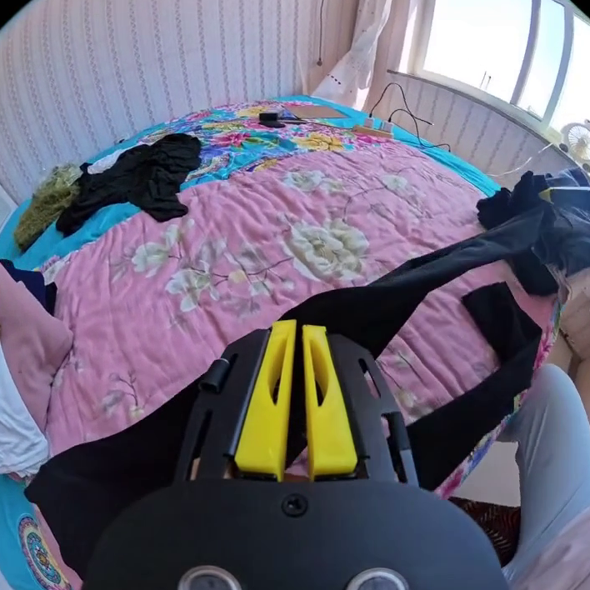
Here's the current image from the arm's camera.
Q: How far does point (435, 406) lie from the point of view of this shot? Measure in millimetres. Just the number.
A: 299
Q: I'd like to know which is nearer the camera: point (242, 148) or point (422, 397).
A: point (422, 397)
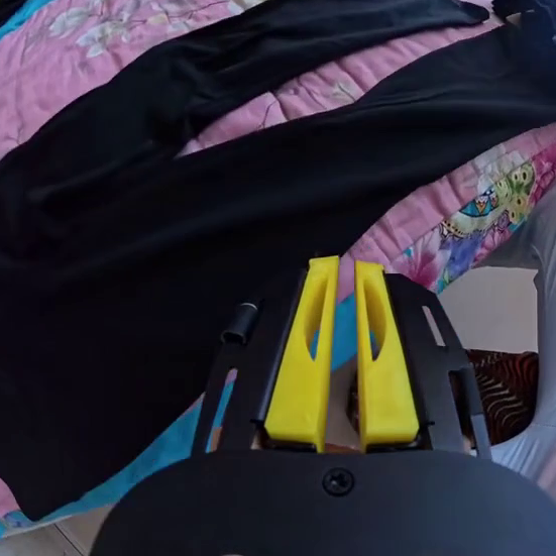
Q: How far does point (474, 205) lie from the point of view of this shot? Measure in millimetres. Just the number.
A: 291
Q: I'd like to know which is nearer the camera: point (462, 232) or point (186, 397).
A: point (186, 397)
